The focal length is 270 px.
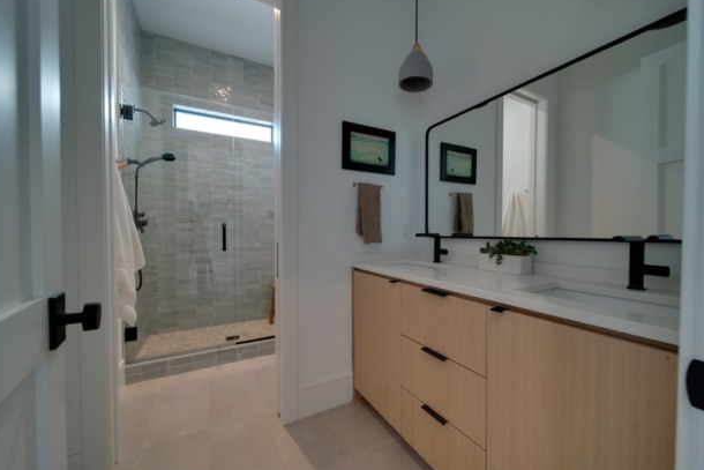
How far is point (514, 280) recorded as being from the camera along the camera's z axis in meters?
1.12

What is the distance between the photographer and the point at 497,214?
1.49 m

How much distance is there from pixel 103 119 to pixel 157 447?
156 cm

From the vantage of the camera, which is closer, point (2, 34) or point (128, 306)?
point (2, 34)

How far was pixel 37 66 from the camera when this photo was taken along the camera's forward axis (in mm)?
525

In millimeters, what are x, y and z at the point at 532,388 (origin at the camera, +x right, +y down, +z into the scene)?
(524, 442, 745)

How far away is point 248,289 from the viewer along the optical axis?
327 cm

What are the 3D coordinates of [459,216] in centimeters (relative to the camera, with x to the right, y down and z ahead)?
(71, -12, 173)

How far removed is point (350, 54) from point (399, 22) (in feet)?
1.74

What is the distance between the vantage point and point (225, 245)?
3188 mm

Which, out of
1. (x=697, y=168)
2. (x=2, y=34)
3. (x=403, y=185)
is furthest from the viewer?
(x=403, y=185)

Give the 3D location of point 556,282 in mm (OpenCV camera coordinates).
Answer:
(859, 197, 1073)

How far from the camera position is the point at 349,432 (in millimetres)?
1498

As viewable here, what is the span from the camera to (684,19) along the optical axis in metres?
0.82

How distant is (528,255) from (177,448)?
1.97 m

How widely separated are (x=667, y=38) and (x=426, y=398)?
162 centimetres

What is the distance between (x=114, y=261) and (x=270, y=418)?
1.16 meters

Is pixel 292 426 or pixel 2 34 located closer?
pixel 2 34

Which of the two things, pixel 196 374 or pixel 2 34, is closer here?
pixel 2 34

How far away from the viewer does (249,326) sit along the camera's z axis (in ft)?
10.3

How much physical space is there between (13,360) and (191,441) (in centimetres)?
142

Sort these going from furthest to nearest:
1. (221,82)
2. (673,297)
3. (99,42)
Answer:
(221,82) > (99,42) > (673,297)

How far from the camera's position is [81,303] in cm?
122
